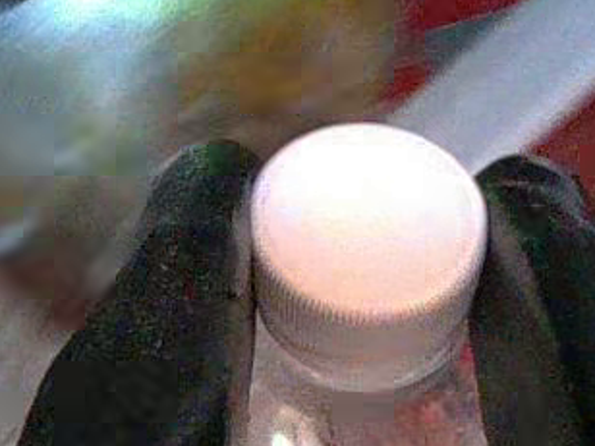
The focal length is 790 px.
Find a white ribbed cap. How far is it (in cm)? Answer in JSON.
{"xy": [368, 217], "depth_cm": 8.6}
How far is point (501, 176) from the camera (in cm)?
9.2
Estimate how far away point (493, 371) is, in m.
0.09
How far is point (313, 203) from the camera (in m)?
0.09
